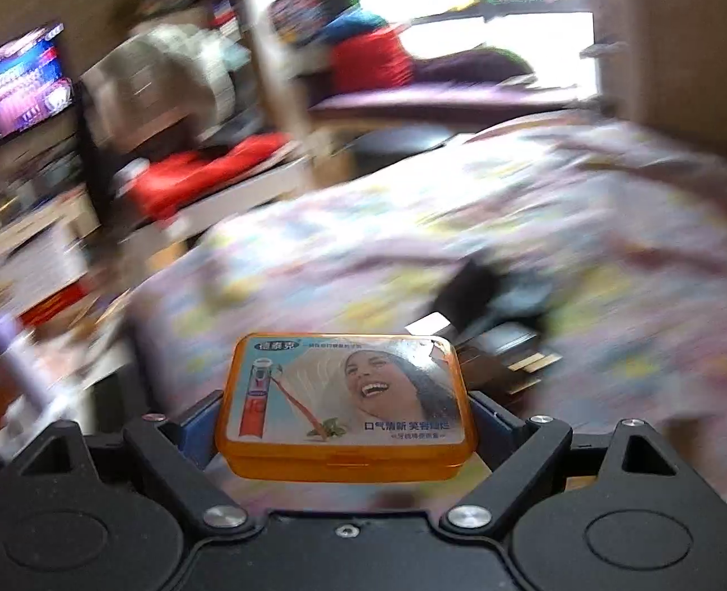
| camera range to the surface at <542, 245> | 43.3 cm. |
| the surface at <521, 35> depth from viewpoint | 170.0 cm. |
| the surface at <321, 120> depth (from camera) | 218.9 cm. |
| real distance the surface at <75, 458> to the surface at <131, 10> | 327.6 cm. |
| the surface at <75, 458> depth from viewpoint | 6.5 cm. |
